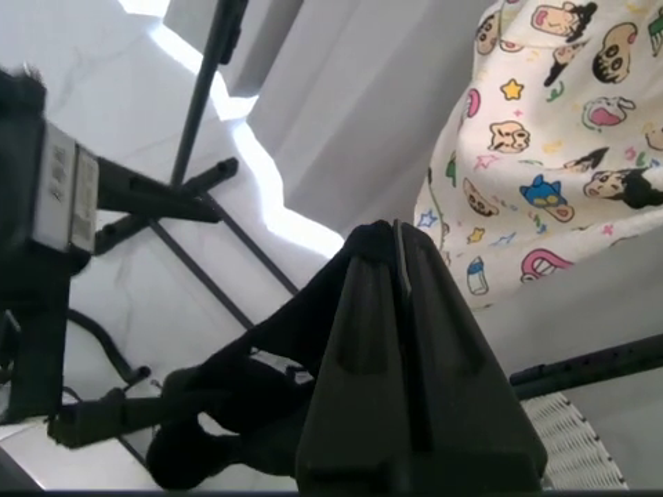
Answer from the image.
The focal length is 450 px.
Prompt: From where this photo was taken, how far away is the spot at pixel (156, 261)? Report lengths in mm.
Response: 968 millimetres

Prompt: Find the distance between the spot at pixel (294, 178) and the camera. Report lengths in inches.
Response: 45.3 inches

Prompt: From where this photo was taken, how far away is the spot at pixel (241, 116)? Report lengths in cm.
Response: 119.3 centimetres

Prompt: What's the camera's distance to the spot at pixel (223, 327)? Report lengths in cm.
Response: 97.6 centimetres

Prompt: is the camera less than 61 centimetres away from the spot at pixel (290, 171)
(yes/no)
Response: no

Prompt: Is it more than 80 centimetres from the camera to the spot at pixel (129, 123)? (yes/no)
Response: yes

